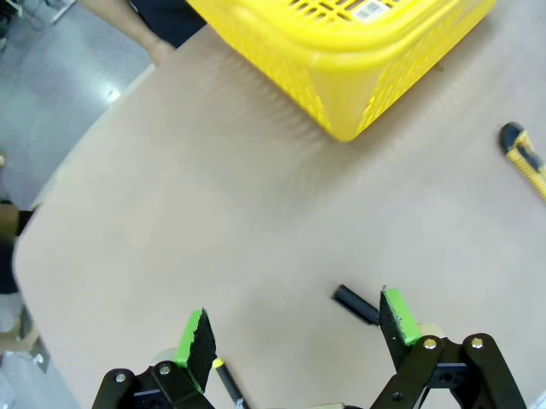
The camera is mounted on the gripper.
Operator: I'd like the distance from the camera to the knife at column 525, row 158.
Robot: The distance between the lens and the knife at column 525, row 158 is 22.2cm.
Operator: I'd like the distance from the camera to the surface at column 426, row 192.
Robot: The distance between the lens and the surface at column 426, row 192 is 25.0cm.
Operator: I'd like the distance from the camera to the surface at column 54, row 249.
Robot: The distance between the lens and the surface at column 54, row 249 is 33.6cm.
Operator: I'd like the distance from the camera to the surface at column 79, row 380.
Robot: The distance between the lens and the surface at column 79, row 380 is 30.3cm.
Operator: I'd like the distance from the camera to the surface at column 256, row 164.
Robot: The distance between the lens and the surface at column 256, row 164 is 28.7cm.
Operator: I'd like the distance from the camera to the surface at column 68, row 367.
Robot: The distance between the lens and the surface at column 68, row 367 is 30.9cm.
